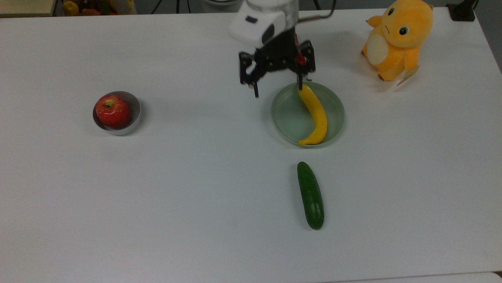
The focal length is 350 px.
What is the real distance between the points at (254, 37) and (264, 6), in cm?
5.2
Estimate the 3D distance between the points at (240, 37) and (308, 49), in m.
0.157
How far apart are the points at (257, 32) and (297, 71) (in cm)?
17.2
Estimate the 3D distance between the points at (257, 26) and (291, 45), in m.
0.099
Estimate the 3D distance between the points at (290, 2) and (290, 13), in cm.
2.0
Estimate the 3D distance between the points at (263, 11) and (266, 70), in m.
0.139
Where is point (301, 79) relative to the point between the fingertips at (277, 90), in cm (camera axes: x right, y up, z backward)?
4.7, 1.8, 2.4
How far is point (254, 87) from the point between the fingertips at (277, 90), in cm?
5.6
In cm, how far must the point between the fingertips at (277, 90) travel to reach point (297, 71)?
6.7
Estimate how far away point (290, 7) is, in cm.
55.6
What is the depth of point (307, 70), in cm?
69.9
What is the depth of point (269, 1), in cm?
54.0
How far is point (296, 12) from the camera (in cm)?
57.4
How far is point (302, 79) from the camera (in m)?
0.717
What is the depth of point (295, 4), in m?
0.561
